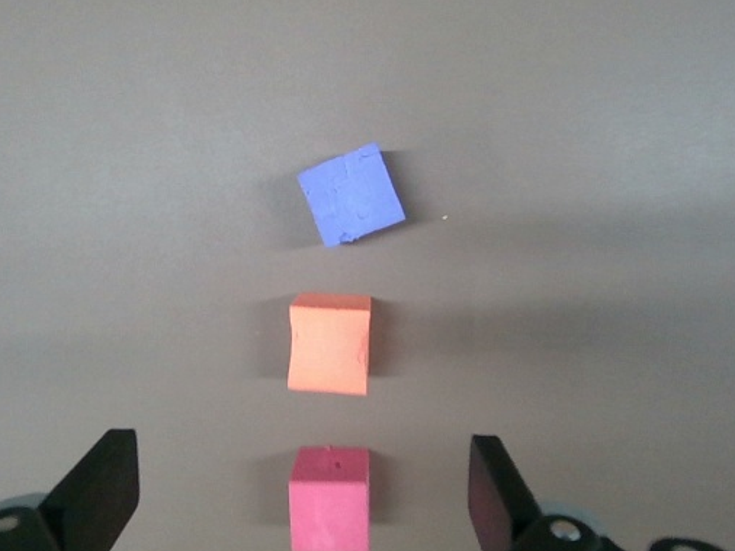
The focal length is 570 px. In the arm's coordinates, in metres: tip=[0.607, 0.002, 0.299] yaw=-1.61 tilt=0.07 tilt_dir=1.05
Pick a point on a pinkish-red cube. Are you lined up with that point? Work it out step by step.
Pinkish-red cube: at (329, 500)
Where the gripper would land: (348, 320)
Gap right in the image ≈ -0.018 m
Gap up in the image ≈ -0.139 m
Image right, in the arm's axes = (cos(yaw), sin(yaw)) = (cos(-1.61), sin(-1.61)) = (-0.039, -0.999)
Image up, in the arm's axes = (-sin(yaw), cos(yaw)) = (0.999, -0.039)
Move = gap right × image right + gap up × image up = -0.018 × (-0.039, -0.999) + (-0.139) × (0.999, -0.039) = (-0.138, 0.023) m
Goal = tip + move = (0.607, 0.002) + (-0.138, 0.023) = (0.469, 0.025) m
Distance to move = √((-0.138)² + 0.023²) = 0.140 m
Lined up (within 0.02 m)? 0.140 ≥ 0.02, so no
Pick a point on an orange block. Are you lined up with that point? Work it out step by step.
Orange block: at (329, 345)
Where the gripper would land: (348, 320)
Gap right in the image ≈ -0.014 m
Gap up in the image ≈ -0.018 m
Image right, in the arm's axes = (cos(yaw), sin(yaw)) = (cos(-1.61), sin(-1.61)) = (-0.039, -0.999)
Image up, in the arm's axes = (-sin(yaw), cos(yaw)) = (0.999, -0.039)
Move = gap right × image right + gap up × image up = -0.014 × (-0.039, -0.999) + (-0.018) × (0.999, -0.039) = (-0.017, 0.015) m
Goal = tip + move = (0.607, 0.002) + (-0.017, 0.015) = (0.590, 0.017) m
Distance to move = √((-0.017)² + 0.015²) = 0.023 m
Lined up (within 0.02 m)? 0.023 ≥ 0.02, so no
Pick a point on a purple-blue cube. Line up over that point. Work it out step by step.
Purple-blue cube: at (353, 194)
Where the gripper would land: (348, 320)
Gap right in the image ≈ 0.006 m
Gap up in the image ≈ 0.090 m
Image right, in the arm's axes = (cos(yaw), sin(yaw)) = (cos(-1.61), sin(-1.61)) = (-0.039, -0.999)
Image up, in the arm's axes = (-sin(yaw), cos(yaw)) = (0.999, -0.039)
Move = gap right × image right + gap up × image up = 0.006 × (-0.039, -0.999) + 0.090 × (0.999, -0.039) = (0.090, -0.010) m
Goal = tip + move = (0.607, 0.002) + (0.090, -0.010) = (0.697, -0.008) m
Distance to move = √(0.090² + (-0.010)²) = 0.091 m
Lined up before moving (within 0.02 m)? 0.091 ≥ 0.02, so no
